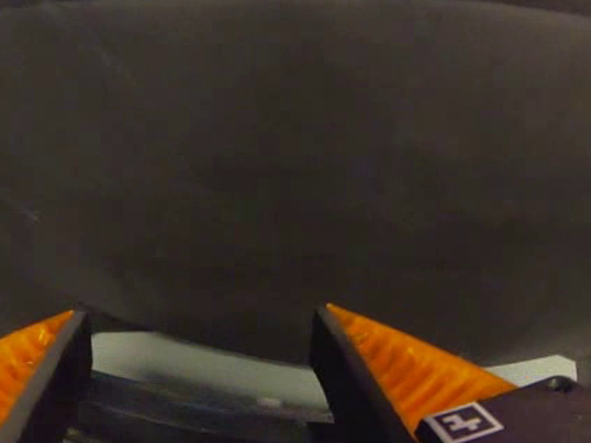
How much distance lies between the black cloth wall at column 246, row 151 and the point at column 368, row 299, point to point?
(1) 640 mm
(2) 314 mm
2
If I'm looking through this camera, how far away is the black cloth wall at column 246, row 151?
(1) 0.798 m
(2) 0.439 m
2
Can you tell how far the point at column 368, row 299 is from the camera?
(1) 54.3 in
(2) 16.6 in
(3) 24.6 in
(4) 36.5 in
3
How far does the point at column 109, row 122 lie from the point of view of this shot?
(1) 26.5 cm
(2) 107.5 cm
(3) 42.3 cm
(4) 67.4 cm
3
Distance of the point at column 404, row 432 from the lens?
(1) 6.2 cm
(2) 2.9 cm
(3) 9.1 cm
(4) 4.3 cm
3
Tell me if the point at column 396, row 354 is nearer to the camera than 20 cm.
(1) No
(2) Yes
2
